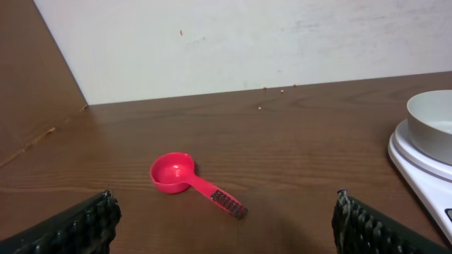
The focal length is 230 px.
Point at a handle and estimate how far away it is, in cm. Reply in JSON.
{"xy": [222, 198], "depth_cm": 29.3}
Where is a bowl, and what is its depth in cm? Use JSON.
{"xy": [429, 106], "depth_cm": 30.4}
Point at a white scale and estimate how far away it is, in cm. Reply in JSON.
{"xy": [426, 173], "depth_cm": 26.5}
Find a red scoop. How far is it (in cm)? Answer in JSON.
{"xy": [171, 172], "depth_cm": 35.4}
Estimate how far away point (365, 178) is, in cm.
30.1
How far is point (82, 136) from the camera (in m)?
0.53
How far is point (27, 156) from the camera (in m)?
0.49
